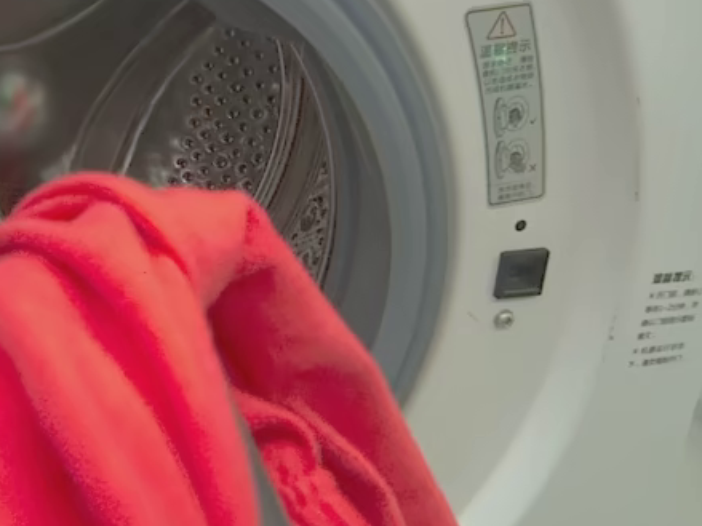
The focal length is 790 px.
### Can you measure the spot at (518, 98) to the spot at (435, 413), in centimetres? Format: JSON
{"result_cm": 13.8}

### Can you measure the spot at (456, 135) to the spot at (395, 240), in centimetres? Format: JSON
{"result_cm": 4.4}

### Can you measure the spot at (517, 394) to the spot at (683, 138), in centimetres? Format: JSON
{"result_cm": 12.4}

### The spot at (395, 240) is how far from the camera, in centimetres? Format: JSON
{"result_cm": 30.6}

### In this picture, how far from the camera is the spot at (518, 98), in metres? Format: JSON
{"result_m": 0.303}

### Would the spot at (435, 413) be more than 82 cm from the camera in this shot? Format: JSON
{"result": false}

